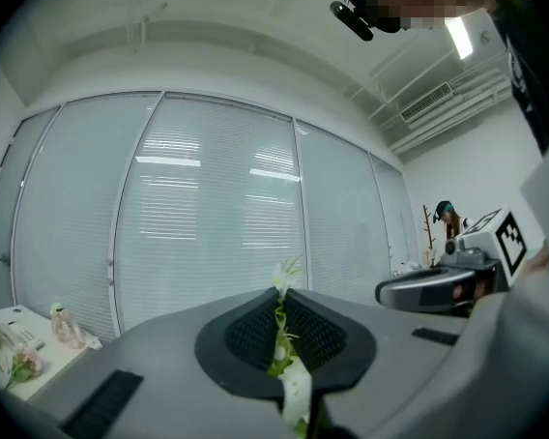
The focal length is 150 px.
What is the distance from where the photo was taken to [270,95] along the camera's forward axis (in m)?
1.14

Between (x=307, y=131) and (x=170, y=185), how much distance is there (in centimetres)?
117.6

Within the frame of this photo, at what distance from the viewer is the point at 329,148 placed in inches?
48.78

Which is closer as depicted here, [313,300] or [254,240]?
[313,300]

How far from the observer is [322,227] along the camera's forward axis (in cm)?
99.3

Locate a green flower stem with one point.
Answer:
(280,343)

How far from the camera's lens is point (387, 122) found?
1807mm

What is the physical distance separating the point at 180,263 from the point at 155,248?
0.489 feet

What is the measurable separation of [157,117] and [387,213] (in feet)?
7.45

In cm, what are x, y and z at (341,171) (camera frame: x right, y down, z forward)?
(61.6, -44.0, 122.5)

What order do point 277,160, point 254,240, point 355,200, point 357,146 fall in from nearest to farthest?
point 254,240 < point 277,160 < point 355,200 < point 357,146

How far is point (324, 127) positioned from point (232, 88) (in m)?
0.94

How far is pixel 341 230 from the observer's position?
106.1 cm

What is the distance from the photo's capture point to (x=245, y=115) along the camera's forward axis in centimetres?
97.6

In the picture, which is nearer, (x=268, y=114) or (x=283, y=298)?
(x=283, y=298)

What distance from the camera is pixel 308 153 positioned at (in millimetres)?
1117

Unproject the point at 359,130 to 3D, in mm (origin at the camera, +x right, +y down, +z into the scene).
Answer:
(1143, -1215, 1614)

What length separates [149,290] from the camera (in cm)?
55.3
